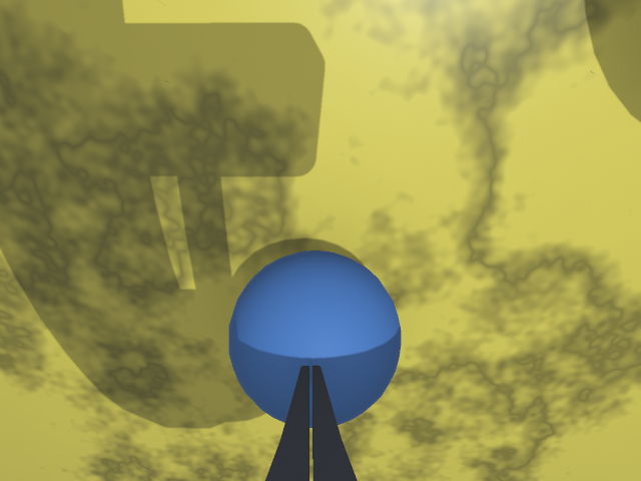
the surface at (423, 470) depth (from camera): 25.9 cm
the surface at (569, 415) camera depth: 23.2 cm
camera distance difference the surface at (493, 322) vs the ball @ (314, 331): 6.9 cm
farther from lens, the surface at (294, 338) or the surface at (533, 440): the surface at (533, 440)
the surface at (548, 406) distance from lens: 22.9 cm
